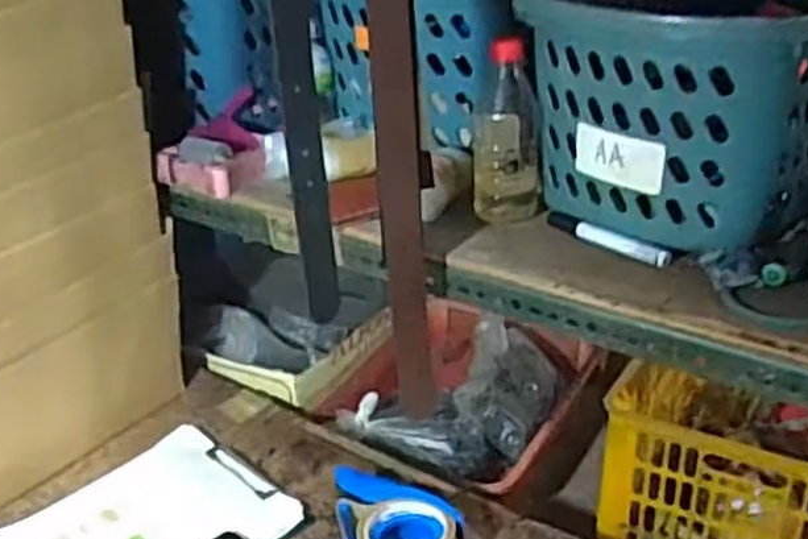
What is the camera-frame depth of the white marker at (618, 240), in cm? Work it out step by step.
Edges: (547, 219), (672, 262)
Actual span across the line of sight ≈ 12.3 cm
Span in pixels = √((672 - 547)² + (262 - 219)²) = 132 px
Focal length ≈ 930 px
Depth = focal length · actual span / span in pixels = 930 · 12.3 / 132 = 86.7 cm
